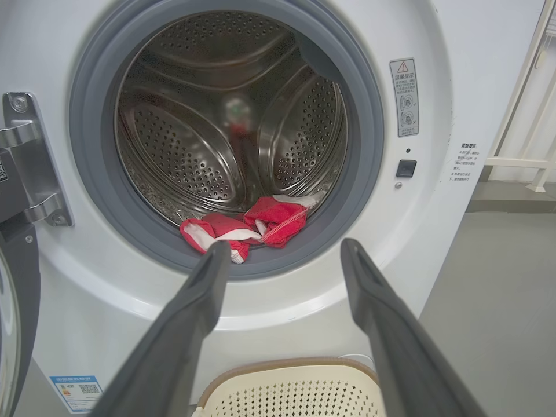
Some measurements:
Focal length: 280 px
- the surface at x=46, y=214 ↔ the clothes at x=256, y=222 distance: 27 cm.
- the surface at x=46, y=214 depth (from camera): 29 cm.
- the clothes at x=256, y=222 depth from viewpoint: 47 cm.
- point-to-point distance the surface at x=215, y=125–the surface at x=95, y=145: 38 cm.
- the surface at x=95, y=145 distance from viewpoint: 29 cm.
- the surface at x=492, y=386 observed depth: 57 cm.
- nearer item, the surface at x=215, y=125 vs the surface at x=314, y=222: The surface at x=314, y=222.
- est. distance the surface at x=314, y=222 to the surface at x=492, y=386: 58 cm.
